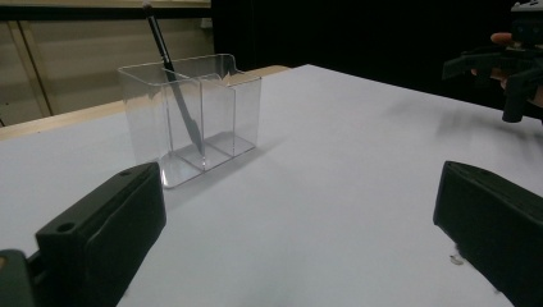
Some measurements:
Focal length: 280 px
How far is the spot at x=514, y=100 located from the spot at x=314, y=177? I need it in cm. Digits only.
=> 34.1
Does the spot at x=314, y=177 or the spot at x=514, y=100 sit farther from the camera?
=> spot at x=514, y=100
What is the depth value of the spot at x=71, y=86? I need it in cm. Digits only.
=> 130.6
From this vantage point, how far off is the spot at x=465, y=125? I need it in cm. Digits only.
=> 46.5
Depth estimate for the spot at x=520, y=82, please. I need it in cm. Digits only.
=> 33.0
